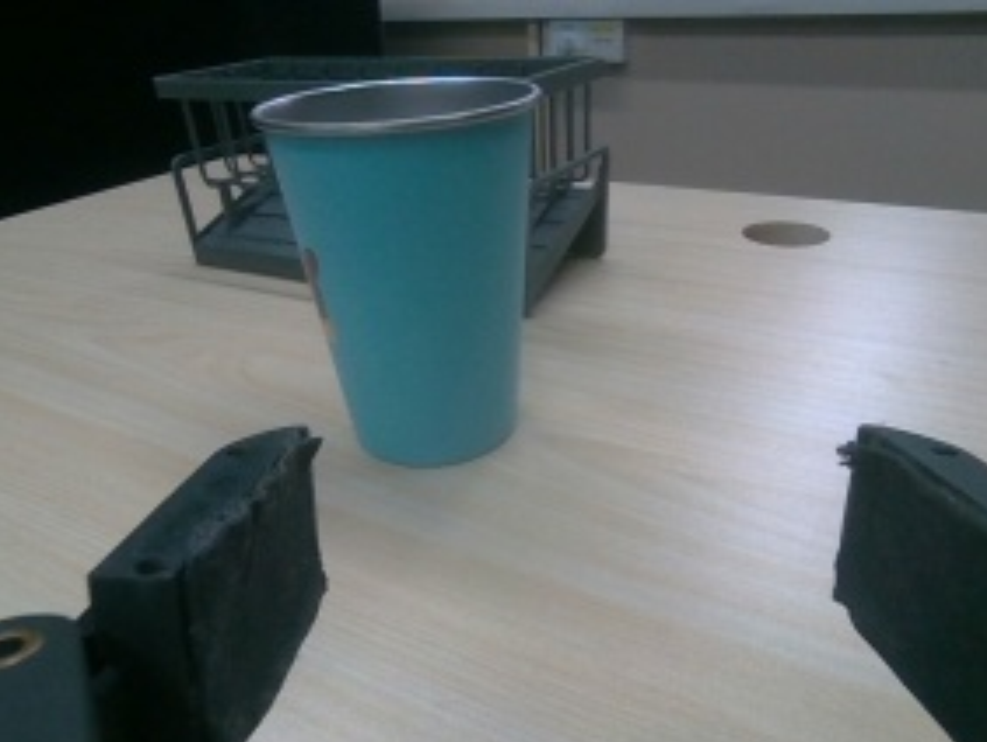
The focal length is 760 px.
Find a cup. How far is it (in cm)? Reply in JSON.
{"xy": [400, 152], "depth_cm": 19.8}
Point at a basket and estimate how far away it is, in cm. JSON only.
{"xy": [246, 236], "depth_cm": 44.9}
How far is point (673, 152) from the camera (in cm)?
171.0
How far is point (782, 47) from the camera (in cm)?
148.8
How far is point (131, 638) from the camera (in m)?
0.065
